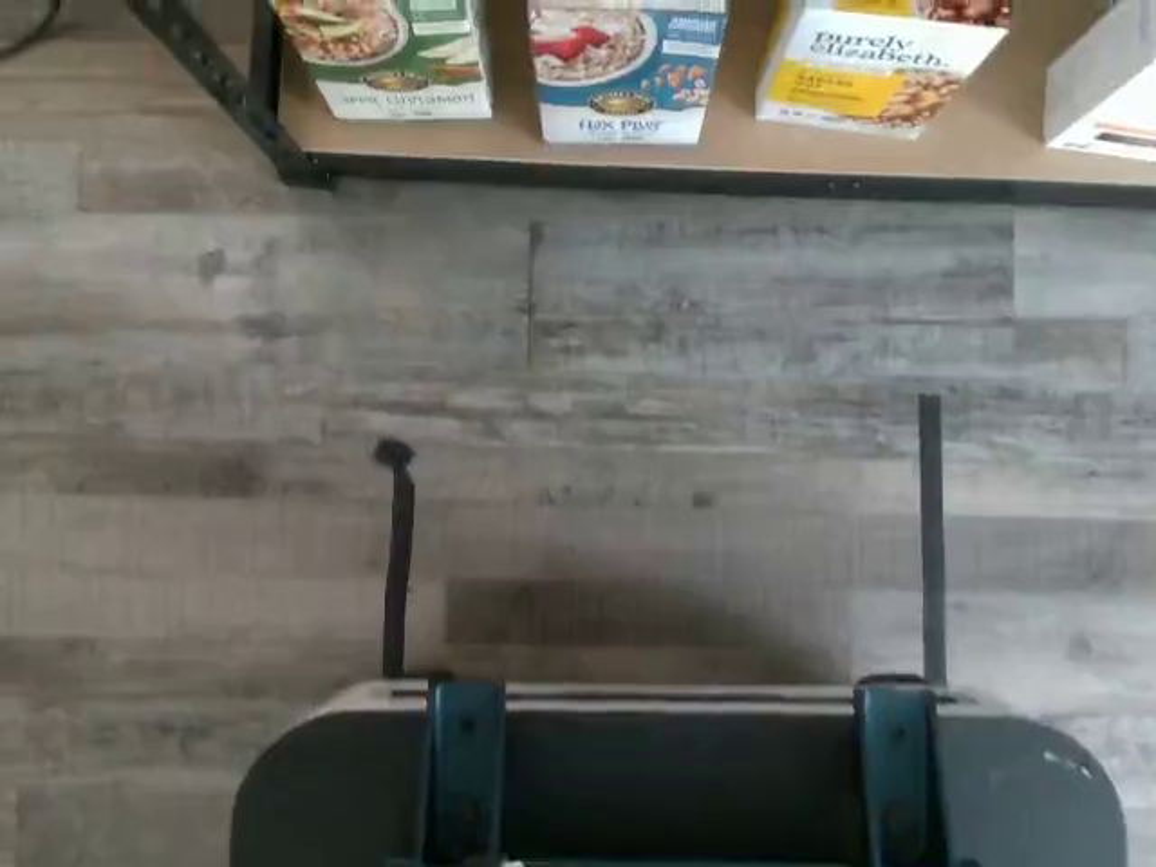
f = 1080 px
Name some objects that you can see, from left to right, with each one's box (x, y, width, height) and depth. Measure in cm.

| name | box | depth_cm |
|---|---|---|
| green oatmeal box | [273, 0, 218, 121] | 76.7 |
| blue oatmeal box | [529, 0, 197, 144] | 75.6 |
| yellow white granola box | [757, 0, 255, 139] | 75.2 |
| white box | [1044, 0, 112, 161] | 78.7 |

